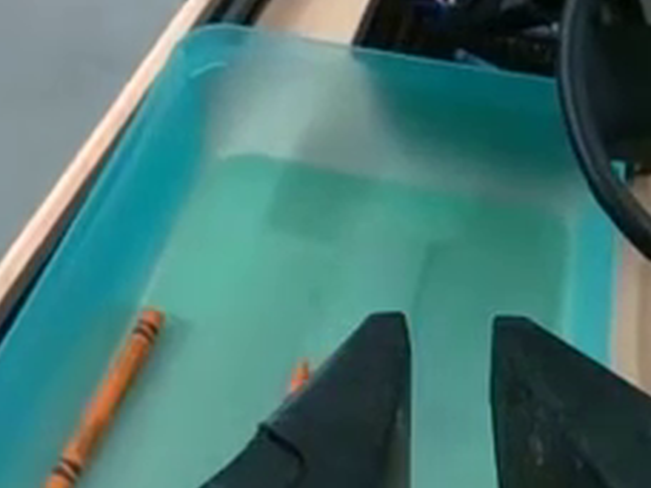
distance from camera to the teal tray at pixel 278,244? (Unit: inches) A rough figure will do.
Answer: about 16 inches
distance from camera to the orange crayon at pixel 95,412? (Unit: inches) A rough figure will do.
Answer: about 13 inches
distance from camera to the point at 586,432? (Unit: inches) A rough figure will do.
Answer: about 3 inches
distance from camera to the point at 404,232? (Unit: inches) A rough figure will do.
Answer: about 16 inches
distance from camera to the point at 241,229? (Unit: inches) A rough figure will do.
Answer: about 16 inches
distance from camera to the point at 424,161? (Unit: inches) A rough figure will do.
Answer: about 16 inches
